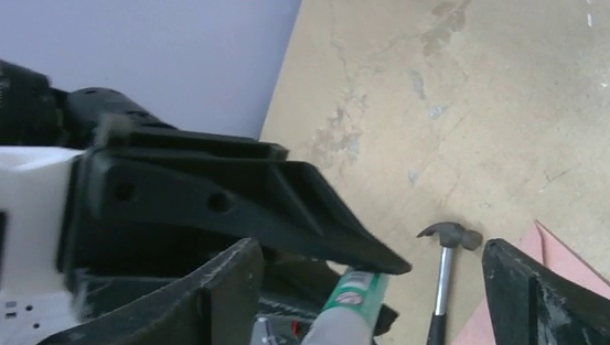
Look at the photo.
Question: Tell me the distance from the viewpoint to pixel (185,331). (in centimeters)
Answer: 10.9 cm.

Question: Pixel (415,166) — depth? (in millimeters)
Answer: 474 mm.

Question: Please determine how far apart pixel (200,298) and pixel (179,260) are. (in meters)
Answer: 0.097 m.

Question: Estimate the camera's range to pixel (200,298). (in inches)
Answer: 4.6 in.

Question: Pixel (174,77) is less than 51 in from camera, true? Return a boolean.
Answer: True

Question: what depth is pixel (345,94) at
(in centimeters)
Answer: 58.7 cm.

